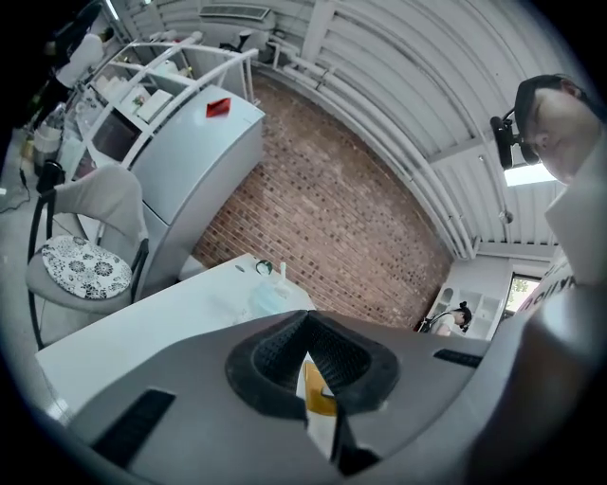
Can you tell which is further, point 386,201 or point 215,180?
point 386,201

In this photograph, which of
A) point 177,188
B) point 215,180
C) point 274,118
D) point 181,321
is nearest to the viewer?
point 181,321

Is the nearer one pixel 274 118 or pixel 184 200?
pixel 184 200

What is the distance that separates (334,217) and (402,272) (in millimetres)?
1258

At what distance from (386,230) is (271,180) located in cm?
144.1

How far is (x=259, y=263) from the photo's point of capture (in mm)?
862

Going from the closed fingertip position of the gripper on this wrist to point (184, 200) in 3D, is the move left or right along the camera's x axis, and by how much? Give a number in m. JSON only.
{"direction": "left", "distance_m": 0.661}

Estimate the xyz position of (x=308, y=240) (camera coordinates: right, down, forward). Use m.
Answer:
(0.033, -0.005, 1.425)

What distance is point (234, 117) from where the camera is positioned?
2.113ft

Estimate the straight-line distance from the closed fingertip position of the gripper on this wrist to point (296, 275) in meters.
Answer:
1.34

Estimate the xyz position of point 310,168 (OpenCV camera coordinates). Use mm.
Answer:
(54, -757, 1400)

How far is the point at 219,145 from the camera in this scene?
0.64 metres

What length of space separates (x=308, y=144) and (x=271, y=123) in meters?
0.47

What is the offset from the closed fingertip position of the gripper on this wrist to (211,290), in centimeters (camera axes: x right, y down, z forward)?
(-29.1, 9.6, 26.3)

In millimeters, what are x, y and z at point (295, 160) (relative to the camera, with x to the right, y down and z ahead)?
(-102, -825, 1361)

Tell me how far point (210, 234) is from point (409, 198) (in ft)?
8.07

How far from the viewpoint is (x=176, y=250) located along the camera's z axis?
0.84 metres

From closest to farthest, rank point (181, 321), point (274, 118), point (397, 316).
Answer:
point (181, 321) → point (274, 118) → point (397, 316)

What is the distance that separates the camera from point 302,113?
52.97 inches

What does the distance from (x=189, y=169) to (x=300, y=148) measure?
3.663 feet

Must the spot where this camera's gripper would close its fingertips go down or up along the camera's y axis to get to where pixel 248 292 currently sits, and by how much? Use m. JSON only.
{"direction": "down", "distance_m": 0.153}

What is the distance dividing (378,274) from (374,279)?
0.10 m

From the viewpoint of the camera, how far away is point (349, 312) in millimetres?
1569

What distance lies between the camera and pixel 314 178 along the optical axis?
141.3cm

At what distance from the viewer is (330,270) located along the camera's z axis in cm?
148.9

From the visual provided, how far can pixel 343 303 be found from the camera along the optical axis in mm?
1546

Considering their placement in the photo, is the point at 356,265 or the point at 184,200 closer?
the point at 184,200
